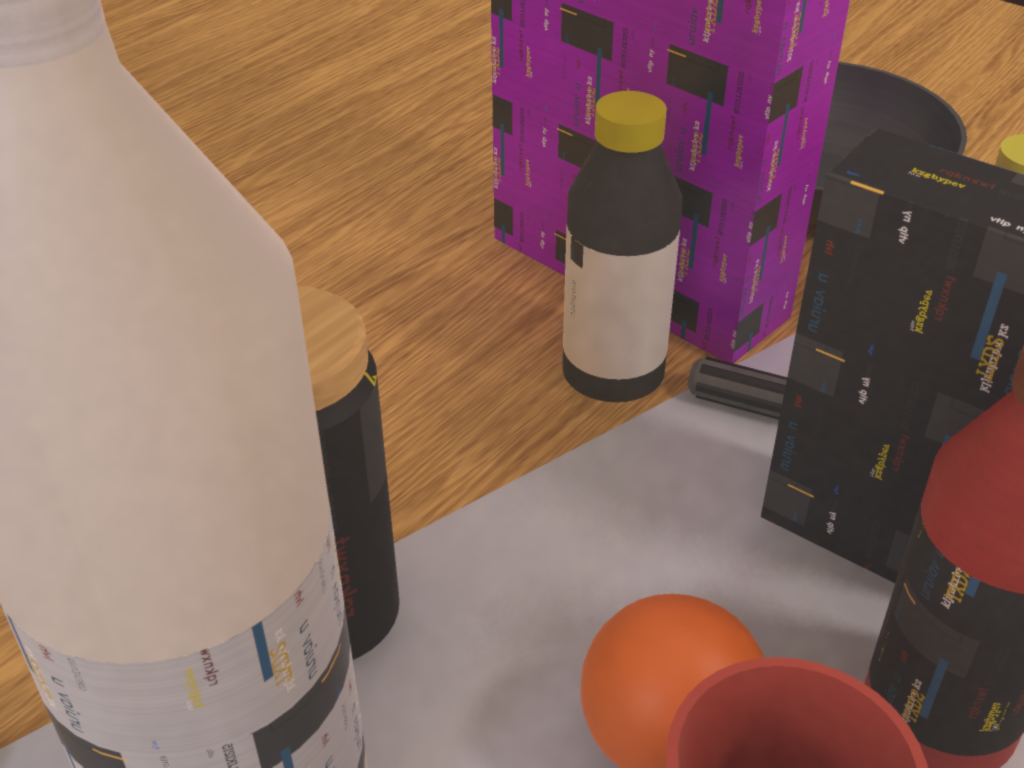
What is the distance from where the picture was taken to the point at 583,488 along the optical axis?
551 mm

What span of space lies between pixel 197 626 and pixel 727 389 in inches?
13.58

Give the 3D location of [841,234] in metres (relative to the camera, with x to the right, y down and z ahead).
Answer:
(0.117, -0.053, 0.431)

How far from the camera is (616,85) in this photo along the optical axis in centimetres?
57.6

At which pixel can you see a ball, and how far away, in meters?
[654, 671], 0.401 meters

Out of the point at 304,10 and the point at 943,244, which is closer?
the point at 943,244

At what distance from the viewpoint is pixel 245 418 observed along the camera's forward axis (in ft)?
0.867

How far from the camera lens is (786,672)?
0.345 meters

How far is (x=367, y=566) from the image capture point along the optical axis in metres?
0.447

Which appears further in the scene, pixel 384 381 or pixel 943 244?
pixel 384 381

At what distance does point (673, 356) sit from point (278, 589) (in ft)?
1.164

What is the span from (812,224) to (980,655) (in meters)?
0.365

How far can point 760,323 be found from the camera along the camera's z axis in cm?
61.8

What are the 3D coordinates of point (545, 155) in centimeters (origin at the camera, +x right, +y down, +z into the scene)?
(1.7, -11.9, 63.5)

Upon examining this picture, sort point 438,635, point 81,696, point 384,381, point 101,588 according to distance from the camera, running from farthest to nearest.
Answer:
point 384,381, point 438,635, point 81,696, point 101,588

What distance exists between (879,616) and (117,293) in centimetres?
36.1

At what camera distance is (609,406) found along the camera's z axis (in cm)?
59.3

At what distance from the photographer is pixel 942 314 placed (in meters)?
0.424

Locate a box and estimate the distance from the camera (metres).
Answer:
[895,340], 0.442 metres
